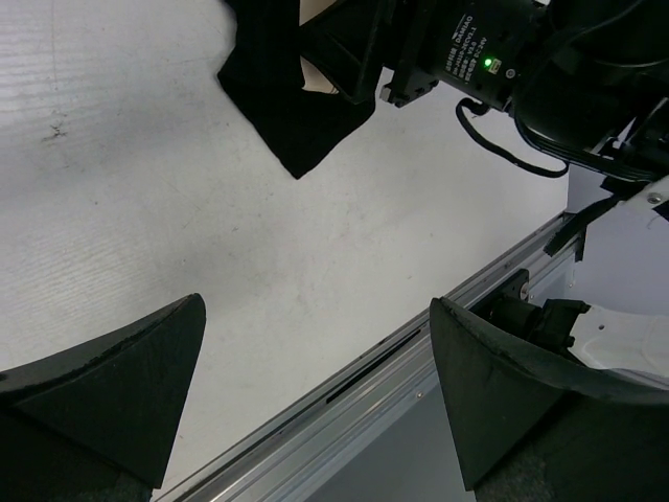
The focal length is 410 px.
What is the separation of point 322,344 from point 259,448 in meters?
0.115

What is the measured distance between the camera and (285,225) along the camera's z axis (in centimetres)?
35.5

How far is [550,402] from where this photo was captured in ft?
0.222

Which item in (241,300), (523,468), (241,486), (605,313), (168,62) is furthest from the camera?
(605,313)

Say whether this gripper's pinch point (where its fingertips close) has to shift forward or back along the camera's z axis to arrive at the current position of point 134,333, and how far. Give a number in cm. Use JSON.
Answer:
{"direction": "back", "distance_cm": 4.7}

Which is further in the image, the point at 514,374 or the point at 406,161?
the point at 406,161

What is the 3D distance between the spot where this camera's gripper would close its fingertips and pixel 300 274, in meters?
0.229

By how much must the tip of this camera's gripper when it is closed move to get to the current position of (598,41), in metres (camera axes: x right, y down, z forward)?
(0.119, -0.109, 0.025)

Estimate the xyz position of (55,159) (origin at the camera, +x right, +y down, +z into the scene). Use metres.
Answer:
(-0.164, -0.057, 0.241)

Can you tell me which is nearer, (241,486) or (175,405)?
(175,405)

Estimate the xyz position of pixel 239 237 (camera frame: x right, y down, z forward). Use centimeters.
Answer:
(-7.4, -1.4, 33.1)

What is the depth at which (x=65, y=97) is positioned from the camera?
0.779 feet

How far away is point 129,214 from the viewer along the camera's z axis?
274 millimetres

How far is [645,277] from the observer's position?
725 mm

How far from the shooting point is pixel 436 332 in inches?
5.57

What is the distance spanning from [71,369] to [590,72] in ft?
0.755

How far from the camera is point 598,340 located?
0.474 m

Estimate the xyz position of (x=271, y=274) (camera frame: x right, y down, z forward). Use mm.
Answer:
(-53, 16, 357)

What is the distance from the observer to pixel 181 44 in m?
0.271

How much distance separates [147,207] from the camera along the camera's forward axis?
0.921ft

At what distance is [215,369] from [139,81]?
0.224 metres

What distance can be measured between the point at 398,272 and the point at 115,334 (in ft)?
1.265

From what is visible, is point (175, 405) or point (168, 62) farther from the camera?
point (168, 62)

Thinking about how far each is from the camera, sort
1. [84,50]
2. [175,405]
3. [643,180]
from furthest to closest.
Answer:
[84,50]
[643,180]
[175,405]

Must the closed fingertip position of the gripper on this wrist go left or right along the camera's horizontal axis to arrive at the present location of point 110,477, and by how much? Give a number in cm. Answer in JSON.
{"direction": "left", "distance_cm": 4.3}

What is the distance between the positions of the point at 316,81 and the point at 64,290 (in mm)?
234

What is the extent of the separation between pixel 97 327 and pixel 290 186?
0.588 ft
